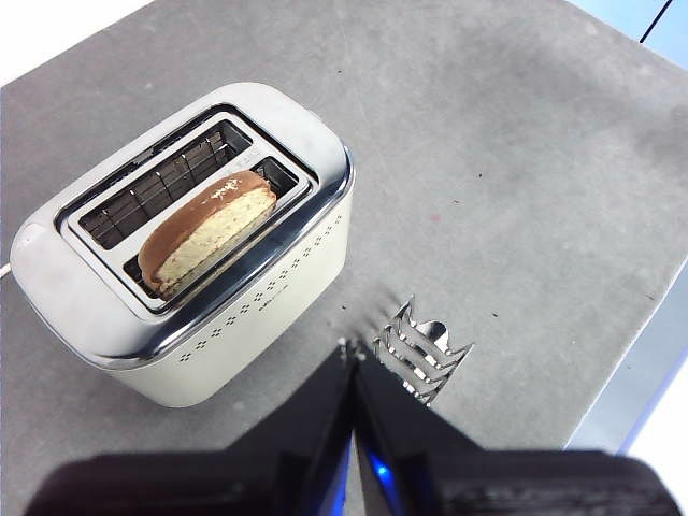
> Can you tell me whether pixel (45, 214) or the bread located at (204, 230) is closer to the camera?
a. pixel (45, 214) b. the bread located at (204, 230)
b.
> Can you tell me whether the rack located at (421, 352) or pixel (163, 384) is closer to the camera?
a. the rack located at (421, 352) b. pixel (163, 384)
b.
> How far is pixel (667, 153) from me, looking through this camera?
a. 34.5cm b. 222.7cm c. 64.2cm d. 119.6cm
c.
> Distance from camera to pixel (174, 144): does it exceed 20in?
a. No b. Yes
a.
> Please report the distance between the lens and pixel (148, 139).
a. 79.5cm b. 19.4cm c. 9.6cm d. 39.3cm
d.
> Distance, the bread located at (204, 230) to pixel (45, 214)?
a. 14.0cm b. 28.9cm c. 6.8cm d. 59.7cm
a.
